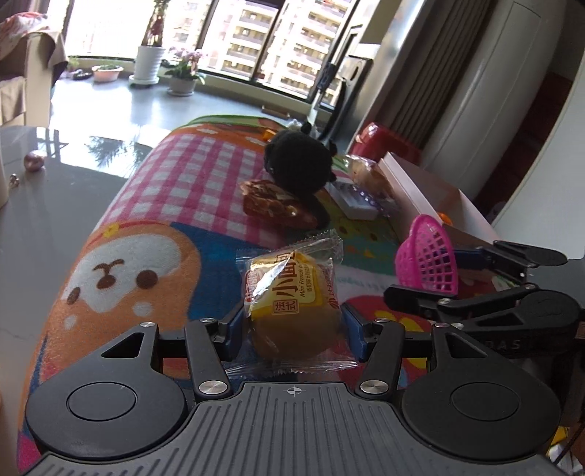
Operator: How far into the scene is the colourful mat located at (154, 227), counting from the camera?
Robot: 8.3 inches
